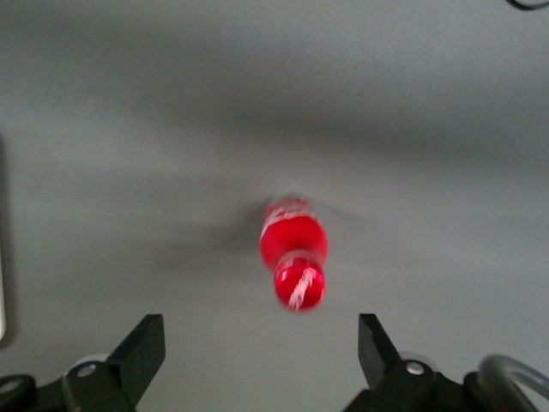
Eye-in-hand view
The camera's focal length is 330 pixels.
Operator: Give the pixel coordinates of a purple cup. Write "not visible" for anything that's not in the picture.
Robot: not visible
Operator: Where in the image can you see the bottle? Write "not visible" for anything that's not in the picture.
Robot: (293, 249)
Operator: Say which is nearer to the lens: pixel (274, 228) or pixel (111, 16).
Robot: Pixel (274, 228).
